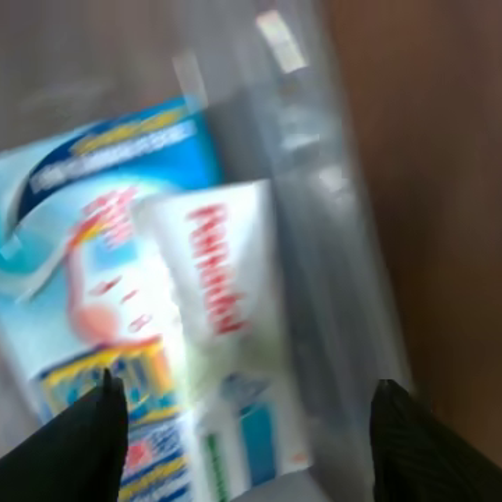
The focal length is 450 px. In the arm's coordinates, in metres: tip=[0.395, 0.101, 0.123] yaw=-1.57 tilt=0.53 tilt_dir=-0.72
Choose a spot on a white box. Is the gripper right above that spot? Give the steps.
White box: at (223, 321)
Where the gripper would land: (168, 331)
Error right in the picture ≈ 0.021 m
Error up in the picture ≈ 0.004 m
Picture right, in the arm's axes = (cos(yaw), sin(yaw)) = (cos(-1.57), sin(-1.57)) = (0.001, -1.000)
Picture up, in the arm's axes = (-sin(yaw), cos(yaw)) = (1.000, 0.001)
Move = error right × picture right + error up × picture up = 0.021 × (0.001, -1.000) + 0.004 × (1.000, 0.001) = (0.004, -0.021) m
Target = tip + move = (0.395, 0.101) + (0.004, -0.021) = (0.399, 0.080) m
Distance to move = √(0.004² + (-0.021)²) = 0.021 m
Lined up (within 0.02 m)? 0.021 ≥ 0.02, so no
